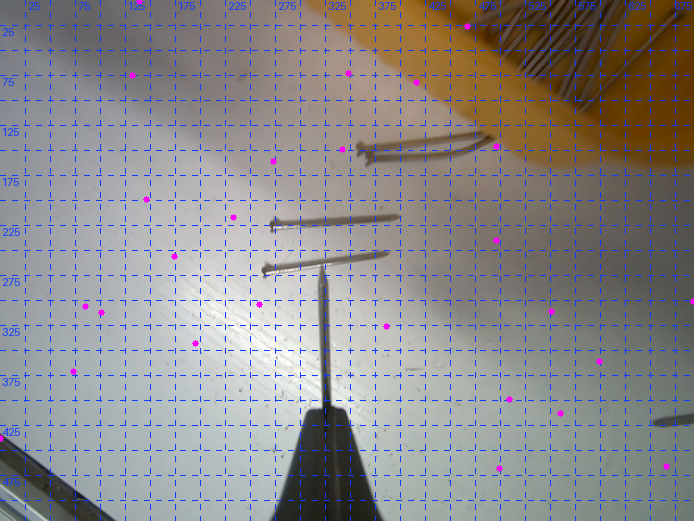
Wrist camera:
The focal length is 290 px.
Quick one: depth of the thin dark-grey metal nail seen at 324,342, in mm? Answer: 177 mm
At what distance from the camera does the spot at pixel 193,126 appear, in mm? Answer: 164 mm
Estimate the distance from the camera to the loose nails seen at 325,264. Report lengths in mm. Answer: 172 mm
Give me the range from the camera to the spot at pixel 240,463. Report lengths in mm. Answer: 186 mm
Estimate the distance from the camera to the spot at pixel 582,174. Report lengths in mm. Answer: 167 mm
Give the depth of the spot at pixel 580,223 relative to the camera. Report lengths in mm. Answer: 169 mm
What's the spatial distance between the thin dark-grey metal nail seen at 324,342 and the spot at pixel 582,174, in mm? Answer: 166 mm
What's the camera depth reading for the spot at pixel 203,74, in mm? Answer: 161 mm
